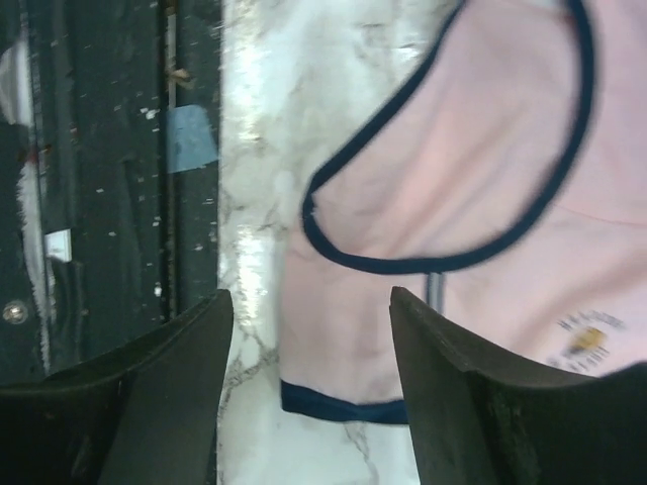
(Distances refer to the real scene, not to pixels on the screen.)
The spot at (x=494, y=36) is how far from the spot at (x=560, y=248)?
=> about 10.4 cm
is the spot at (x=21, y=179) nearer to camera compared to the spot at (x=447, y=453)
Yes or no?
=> no
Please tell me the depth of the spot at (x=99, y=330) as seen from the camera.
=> about 20.9 cm
